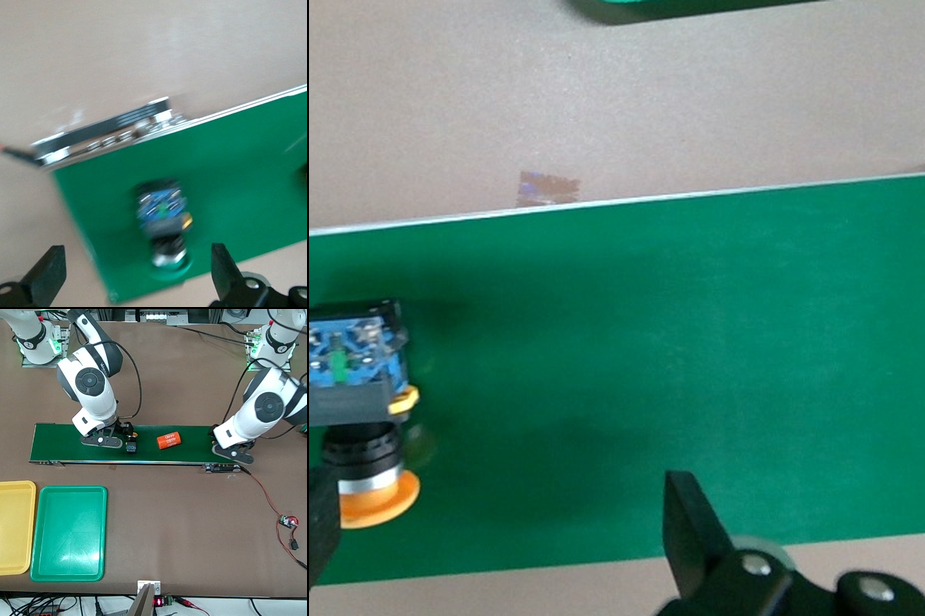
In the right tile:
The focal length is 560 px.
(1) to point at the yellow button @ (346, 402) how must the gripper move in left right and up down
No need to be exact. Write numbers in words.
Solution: six centimetres left, two centimetres up
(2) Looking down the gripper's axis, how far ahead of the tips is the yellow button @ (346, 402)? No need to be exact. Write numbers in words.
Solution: three centimetres
